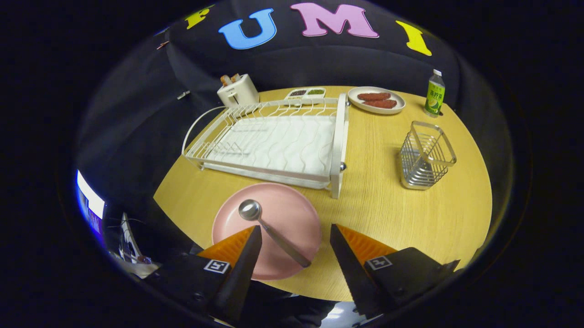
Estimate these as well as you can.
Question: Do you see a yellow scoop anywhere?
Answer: No

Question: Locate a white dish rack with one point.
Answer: 273,141

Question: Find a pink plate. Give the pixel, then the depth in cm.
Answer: 292,214, 24 centimeters

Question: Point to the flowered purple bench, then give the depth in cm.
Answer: Not in this picture

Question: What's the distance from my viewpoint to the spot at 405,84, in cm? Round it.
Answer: 45

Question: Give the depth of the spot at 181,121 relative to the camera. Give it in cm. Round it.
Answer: 69

